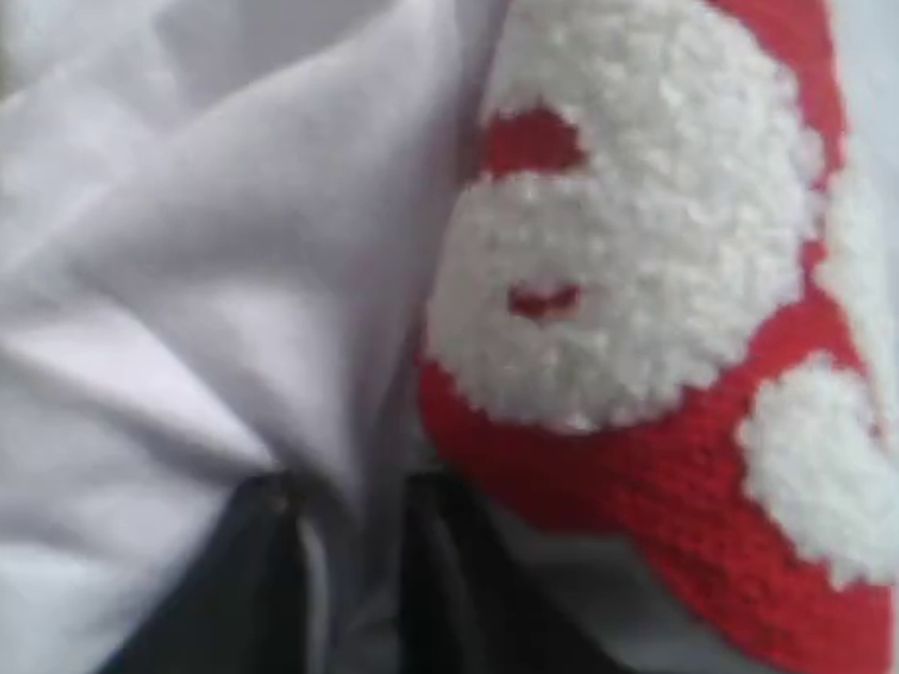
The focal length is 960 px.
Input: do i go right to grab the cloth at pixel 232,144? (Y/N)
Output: N
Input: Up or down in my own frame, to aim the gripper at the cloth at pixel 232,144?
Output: Up.
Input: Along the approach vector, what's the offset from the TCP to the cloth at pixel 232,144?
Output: About 1.3 centimeters.
